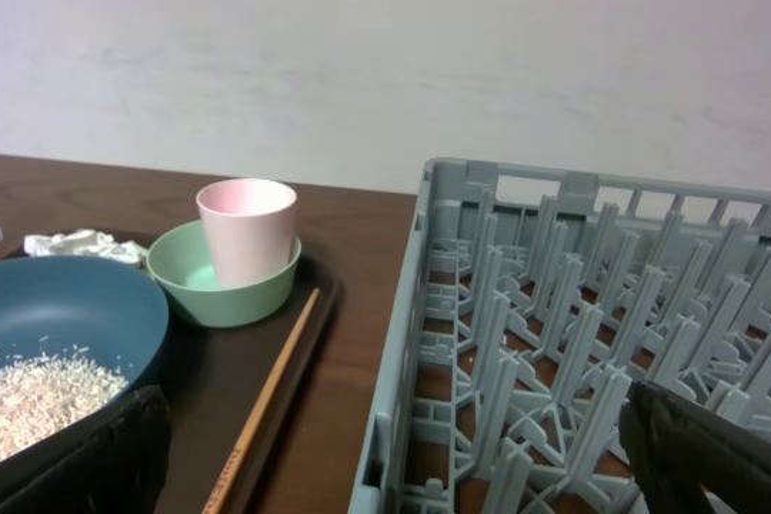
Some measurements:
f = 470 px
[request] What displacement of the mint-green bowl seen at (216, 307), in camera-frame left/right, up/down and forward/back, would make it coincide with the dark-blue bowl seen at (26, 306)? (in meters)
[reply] left by 0.144, up by 0.000, forward by 0.005
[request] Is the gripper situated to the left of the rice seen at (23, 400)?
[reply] No
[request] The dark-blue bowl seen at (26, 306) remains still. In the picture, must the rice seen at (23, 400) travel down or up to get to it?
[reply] up
